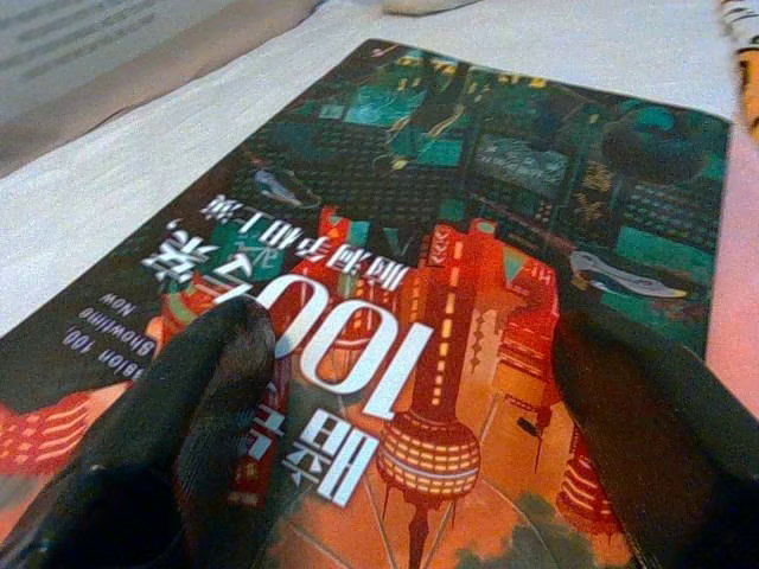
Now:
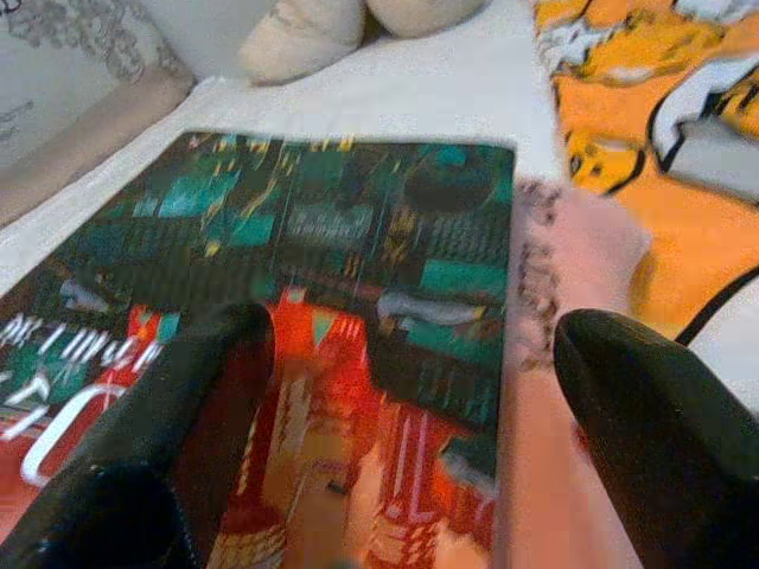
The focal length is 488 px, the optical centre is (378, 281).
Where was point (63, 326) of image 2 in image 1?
[261, 211]
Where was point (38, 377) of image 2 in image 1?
[241, 254]
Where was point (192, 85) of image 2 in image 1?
[317, 4]
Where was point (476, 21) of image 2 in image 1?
out of view
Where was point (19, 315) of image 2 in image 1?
[221, 194]
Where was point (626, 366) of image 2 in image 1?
on the gripper
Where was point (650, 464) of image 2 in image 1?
on the gripper
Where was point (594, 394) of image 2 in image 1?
on the gripper
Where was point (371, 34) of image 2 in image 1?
out of view
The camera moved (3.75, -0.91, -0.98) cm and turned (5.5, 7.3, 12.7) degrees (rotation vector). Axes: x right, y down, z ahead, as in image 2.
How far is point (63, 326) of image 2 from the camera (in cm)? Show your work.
Same point in image 1: (261, 211)
Lens distortion: small
With the camera's turn undone = (261, 211) rotated by (-5.5, -7.3, -12.7) degrees = (186, 291)
Shift in x = 186 - 63 = 123 px
Pixels from centre = 186 - 378 = -192 px
Depth = (focal length × move right - pixels from centre × move ahead) / shift = (488 × 3.75 - (-192) × (-0.98)) / 123 = (1830 - 188.16) / 123 = 1641.84 / 123 = 13.3 cm
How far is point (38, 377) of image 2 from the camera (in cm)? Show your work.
Same point in image 1: (241, 254)
Lens distortion: small
With the camera's turn undone = (241, 254) rotated by (-5.5, -7.3, -12.7) degrees = (174, 340)
Shift in x = 174 - 38 = 136 px
Pixels from centre = 174 - 378 = -204 px
Depth = (focal length × move right - pixels from centre × move ahead) / shift = (488 × 3.75 - (-204) × (-0.98)) / 136 = (1830 - 199.92) / 136 = 1630.08 / 136 = 12.0 cm
